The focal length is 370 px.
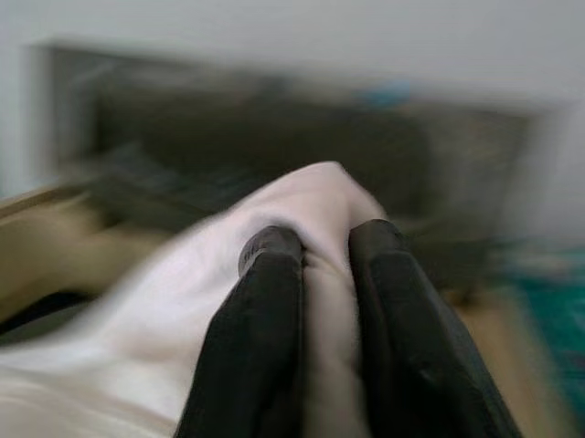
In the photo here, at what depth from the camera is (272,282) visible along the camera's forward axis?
0.065 m

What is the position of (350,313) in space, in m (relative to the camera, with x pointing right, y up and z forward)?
(0.010, -0.018, 0.067)

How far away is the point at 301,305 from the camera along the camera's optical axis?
0.204ft

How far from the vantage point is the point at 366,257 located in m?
0.072

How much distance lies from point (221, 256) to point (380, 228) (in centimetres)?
4.8

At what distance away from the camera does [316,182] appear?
10.1cm

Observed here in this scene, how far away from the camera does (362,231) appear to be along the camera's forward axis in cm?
8.6

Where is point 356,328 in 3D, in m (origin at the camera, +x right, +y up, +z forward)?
(0.011, -0.020, 0.065)

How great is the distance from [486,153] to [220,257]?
0.252 meters

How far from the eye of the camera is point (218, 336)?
58mm

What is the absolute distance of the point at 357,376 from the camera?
2.40 inches

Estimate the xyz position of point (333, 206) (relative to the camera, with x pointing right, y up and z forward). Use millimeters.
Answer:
(10, 2, 90)

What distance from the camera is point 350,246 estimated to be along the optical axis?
8.1 centimetres

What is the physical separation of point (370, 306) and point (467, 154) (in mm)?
261

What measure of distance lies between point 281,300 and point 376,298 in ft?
0.053

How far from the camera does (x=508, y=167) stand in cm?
28.5

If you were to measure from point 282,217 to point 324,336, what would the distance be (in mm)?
32
